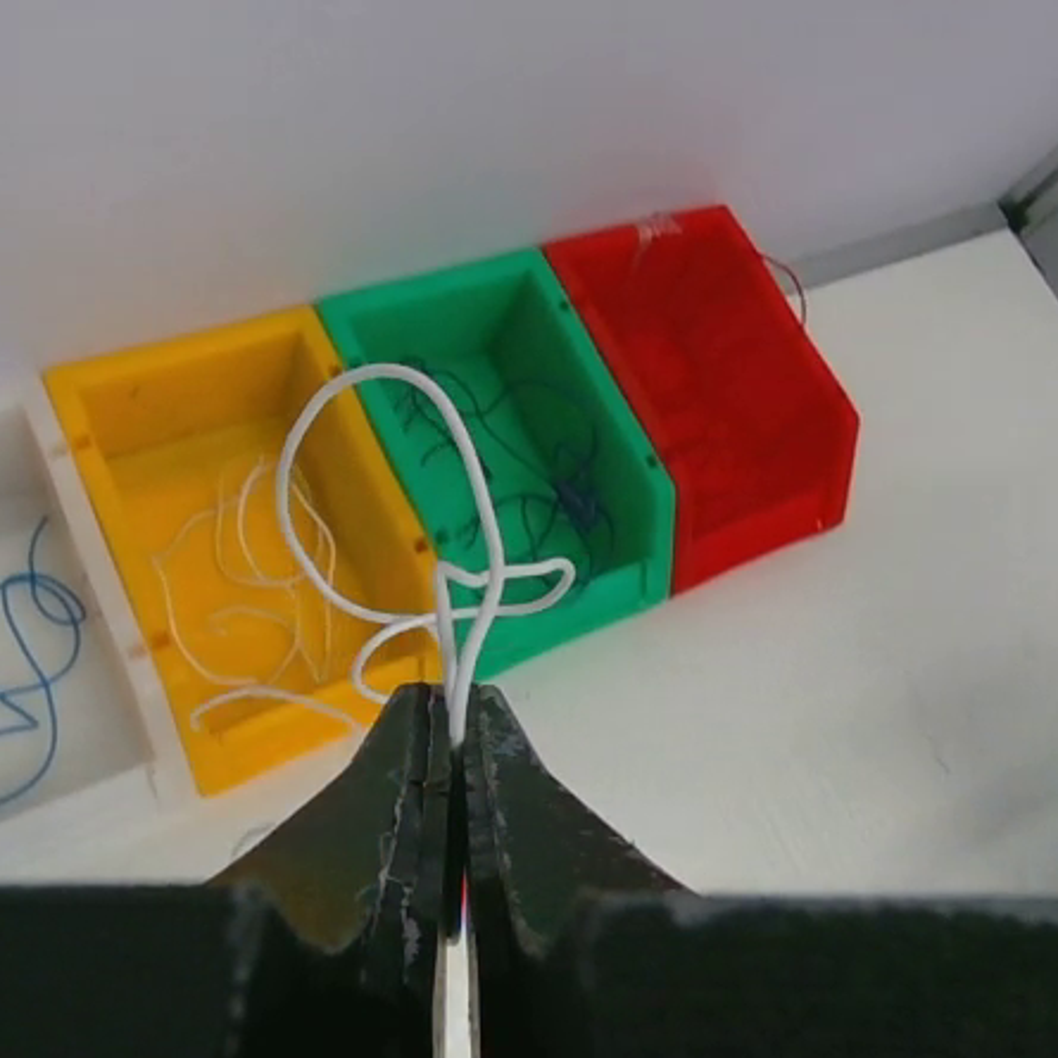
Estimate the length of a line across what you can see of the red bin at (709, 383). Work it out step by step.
True size ~ 18.1 cm
Edge pixels: (657, 219), (782, 548)
Size in the image = sqrt((782 - 657)**2 + (548 - 219)**2) = 352 px
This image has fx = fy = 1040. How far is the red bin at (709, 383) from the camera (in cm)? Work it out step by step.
Distance from the camera = focal length * true size / size in the image = 1040 * 18.1 / 352 = 53.5 cm
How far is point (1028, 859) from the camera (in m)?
0.546
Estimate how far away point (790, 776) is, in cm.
52.7
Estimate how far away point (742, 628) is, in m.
0.550
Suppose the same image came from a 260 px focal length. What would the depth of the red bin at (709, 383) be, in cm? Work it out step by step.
Distance from the camera = focal length * true size / size in the image = 260 * 18.1 / 352 = 13.4 cm
